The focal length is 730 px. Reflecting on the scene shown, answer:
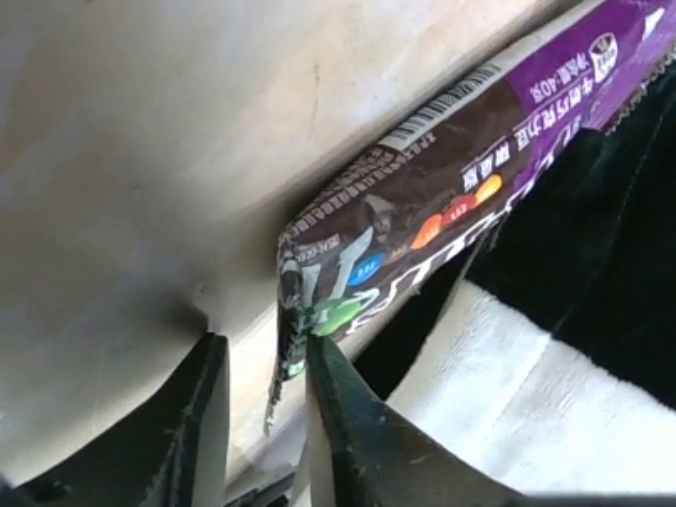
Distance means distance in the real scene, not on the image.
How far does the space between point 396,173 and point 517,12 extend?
0.134 feet

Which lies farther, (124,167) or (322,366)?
(322,366)

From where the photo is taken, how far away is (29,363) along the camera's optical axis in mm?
91

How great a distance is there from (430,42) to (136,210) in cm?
5.8

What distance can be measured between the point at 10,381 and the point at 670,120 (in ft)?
0.91

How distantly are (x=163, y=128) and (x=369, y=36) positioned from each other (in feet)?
0.12

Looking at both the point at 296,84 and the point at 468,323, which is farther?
the point at 468,323

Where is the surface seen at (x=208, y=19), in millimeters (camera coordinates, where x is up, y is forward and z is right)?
(22, 66, -12)

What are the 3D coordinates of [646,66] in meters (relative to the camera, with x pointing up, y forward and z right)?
(0.043, 0.172, 0.070)

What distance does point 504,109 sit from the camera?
0.14 meters

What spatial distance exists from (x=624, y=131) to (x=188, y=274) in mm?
234

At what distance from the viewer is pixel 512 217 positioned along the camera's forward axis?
32.4 centimetres

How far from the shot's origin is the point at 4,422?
98 millimetres

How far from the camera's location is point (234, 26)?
70 mm

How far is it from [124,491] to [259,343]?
0.378 ft

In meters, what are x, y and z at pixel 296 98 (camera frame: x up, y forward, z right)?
(0.020, 0.093, -0.006)

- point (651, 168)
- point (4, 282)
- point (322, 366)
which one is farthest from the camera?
point (651, 168)

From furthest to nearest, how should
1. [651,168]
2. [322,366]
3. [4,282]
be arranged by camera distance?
[651,168] > [322,366] > [4,282]

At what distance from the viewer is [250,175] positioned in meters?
0.10

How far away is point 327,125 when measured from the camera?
10.9 cm

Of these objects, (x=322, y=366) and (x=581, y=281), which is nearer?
(x=322, y=366)

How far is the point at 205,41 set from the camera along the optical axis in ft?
0.22

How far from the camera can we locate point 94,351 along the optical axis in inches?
4.10
